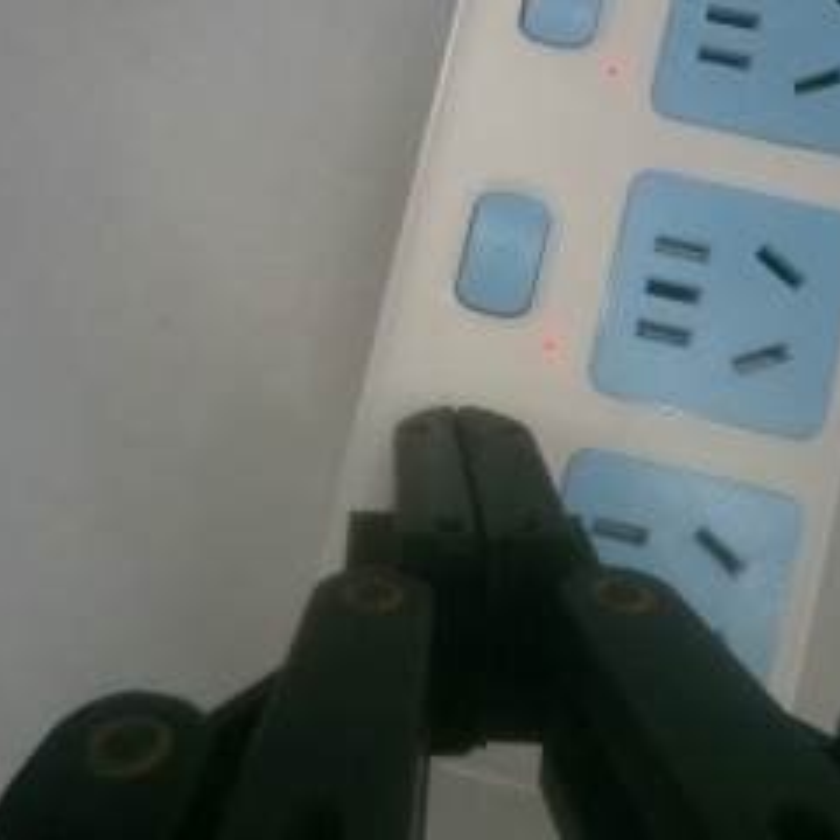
the blue switch near x=505, y=253_width: 11 mm
range to the blue switch near x=505, y=253: 111 mm
